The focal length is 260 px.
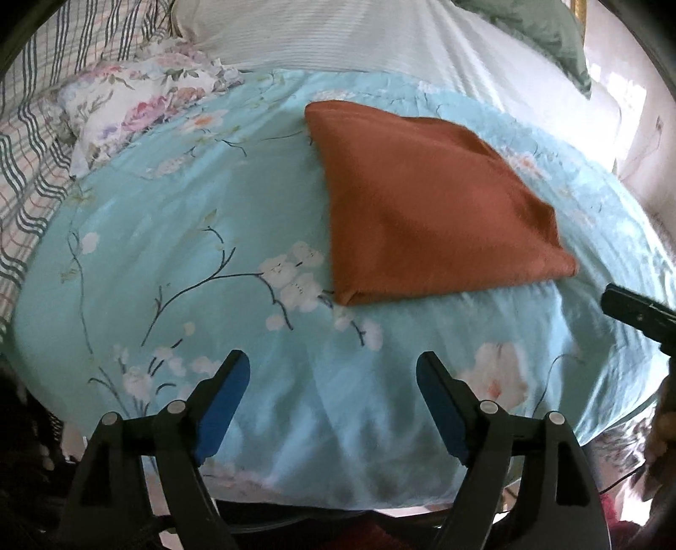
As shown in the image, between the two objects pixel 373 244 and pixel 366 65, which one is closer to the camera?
pixel 373 244

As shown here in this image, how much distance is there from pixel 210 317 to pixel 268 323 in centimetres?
3.6

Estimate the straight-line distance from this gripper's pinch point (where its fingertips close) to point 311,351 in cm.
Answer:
1.3

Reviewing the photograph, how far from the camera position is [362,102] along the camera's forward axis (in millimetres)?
382

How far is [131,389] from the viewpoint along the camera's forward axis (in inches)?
4.26

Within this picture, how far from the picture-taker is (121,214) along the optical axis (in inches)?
7.67

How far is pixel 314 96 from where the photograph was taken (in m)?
0.382

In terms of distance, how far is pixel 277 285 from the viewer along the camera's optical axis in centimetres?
15.9

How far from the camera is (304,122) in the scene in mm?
319

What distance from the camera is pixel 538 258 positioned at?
0.534ft

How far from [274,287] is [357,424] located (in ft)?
0.307

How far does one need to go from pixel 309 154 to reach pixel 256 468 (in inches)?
11.24

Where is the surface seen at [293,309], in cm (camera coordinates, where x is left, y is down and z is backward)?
(2.4, 1.5, -14.9)

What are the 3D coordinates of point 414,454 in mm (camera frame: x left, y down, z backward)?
(-41, 88, -110)

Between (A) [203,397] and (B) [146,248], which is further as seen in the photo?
(B) [146,248]

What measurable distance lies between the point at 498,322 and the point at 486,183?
13.5cm

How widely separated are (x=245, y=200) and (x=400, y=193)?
0.425ft

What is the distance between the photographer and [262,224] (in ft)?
0.629

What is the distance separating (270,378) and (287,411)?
0.064ft

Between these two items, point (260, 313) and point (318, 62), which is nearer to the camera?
point (260, 313)

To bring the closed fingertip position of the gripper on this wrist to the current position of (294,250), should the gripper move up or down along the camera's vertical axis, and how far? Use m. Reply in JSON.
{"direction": "up", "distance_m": 0.058}

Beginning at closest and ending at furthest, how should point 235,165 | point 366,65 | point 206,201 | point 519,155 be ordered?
1. point 206,201
2. point 235,165
3. point 519,155
4. point 366,65

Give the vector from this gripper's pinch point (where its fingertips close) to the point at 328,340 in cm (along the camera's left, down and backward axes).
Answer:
(0.3, -0.4, -0.8)

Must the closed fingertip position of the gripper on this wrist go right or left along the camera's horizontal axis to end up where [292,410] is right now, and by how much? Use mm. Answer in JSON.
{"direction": "left", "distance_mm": 21}

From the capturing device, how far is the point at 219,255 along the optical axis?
6.72 inches

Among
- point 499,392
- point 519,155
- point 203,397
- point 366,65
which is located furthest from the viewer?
point 366,65

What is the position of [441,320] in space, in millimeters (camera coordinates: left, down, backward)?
(-65, 22, -150)
